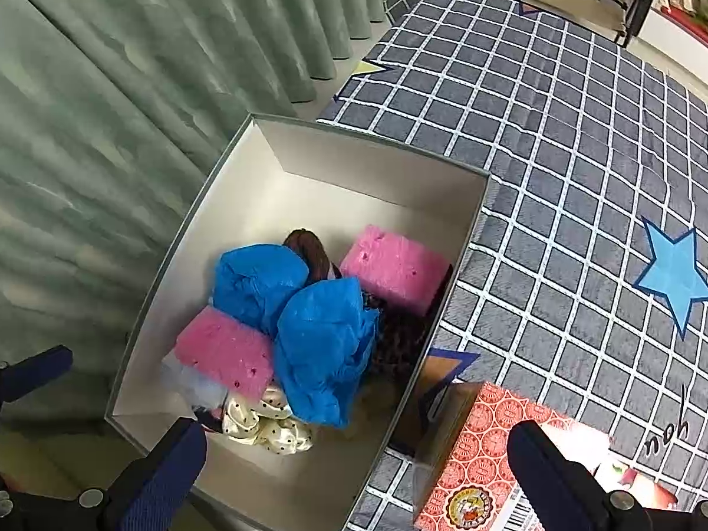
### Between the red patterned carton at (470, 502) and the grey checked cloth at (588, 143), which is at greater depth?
grey checked cloth

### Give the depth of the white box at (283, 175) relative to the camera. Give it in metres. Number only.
0.356

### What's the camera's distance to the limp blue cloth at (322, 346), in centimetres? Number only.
21.7

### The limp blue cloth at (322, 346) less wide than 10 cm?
Yes

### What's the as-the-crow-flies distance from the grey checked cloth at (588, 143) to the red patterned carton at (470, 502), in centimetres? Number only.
38.4

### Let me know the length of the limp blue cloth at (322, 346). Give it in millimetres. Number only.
91

